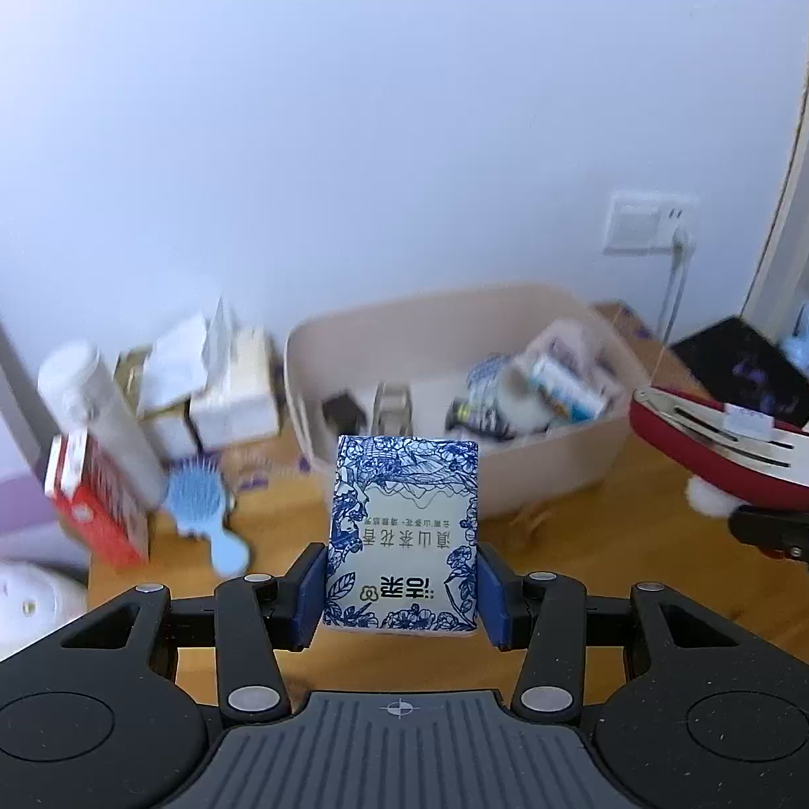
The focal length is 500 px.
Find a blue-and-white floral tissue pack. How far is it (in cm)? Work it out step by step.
Location: (403, 526)
Endpoints: (399, 634), (410, 437)
Span in the image = sqrt((410 - 399)^2 + (634 - 437)^2) = 197 px
True span ≈ 5.3 cm
Distance from the camera = focal length * true span / span in the image = 500 * 5.3 / 197 = 13.5 cm
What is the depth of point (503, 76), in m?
0.412
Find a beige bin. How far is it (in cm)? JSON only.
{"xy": [470, 413], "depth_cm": 45.7}
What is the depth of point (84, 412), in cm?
35.0
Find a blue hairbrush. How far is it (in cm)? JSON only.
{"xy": [203, 513], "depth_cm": 43.1}
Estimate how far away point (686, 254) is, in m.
0.600
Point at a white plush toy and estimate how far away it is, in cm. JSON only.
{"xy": [4, 599], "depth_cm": 42.7}
